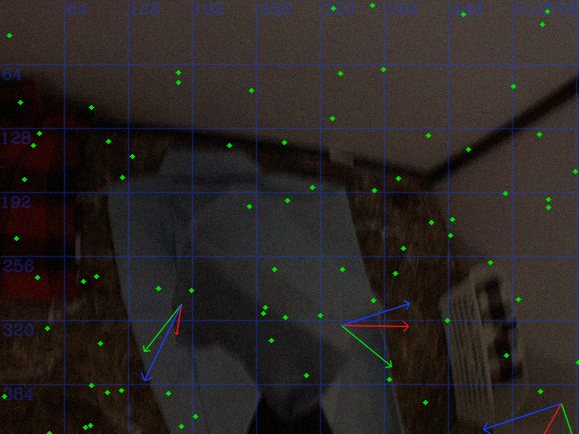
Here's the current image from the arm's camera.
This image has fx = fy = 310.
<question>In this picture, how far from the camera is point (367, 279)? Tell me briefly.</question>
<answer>Along the camera's viewing axis, point (367, 279) is 490 millimetres out.</answer>
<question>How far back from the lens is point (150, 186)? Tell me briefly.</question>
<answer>The distance between the lens and point (150, 186) is 332 millimetres.</answer>
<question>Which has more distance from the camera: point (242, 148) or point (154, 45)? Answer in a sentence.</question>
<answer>Between point (154, 45) and point (242, 148), the one lying at greater depth is point (242, 148).</answer>
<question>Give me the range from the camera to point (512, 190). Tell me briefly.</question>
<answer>Point (512, 190) sits 642 millimetres from the camera.</answer>
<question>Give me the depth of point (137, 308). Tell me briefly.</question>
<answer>Measured from the camera, point (137, 308) is 301 millimetres away.</answer>
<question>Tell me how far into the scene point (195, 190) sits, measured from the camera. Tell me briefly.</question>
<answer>The camera's distance to point (195, 190) comes out to 377 millimetres.</answer>
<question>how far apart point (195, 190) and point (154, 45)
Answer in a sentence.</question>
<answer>Taking depth into account, point (195, 190) and point (154, 45) are 185 millimetres apart.</answer>
